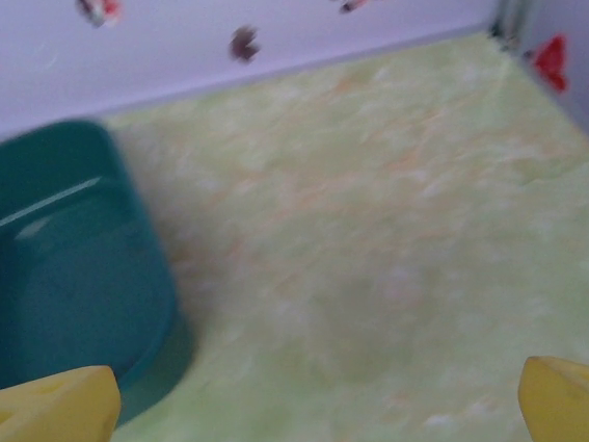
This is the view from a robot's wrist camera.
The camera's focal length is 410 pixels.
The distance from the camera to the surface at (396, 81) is 0.412 m.
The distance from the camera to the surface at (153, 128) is 0.419 m.
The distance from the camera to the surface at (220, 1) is 0.415 m.
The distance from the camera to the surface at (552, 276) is 0.264 m.
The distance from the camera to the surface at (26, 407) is 0.073 m.
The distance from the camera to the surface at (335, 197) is 0.331 m.
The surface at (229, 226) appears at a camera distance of 0.328 m.
